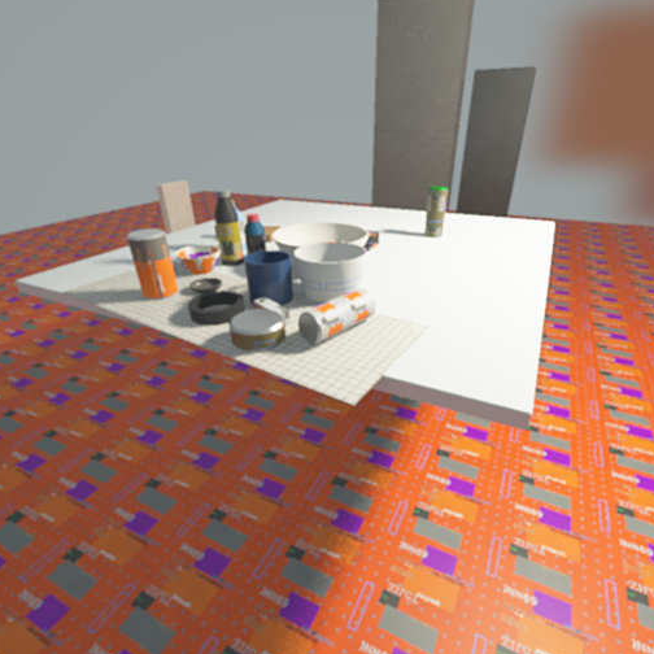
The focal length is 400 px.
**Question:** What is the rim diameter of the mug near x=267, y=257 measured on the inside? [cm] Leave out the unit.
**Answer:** 8.0

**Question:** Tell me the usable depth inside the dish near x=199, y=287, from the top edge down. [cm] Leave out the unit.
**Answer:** 1.1

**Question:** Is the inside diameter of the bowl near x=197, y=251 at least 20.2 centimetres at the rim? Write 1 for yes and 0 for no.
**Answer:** 0

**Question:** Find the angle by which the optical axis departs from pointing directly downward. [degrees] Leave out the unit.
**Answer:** 63

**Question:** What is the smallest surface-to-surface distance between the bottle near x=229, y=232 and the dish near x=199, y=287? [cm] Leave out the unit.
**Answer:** 11.9

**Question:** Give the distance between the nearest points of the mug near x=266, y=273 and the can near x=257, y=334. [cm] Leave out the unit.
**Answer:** 7.6

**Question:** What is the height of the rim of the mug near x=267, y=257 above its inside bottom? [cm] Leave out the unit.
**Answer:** 7.8

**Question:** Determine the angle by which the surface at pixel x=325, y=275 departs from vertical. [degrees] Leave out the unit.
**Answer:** 8

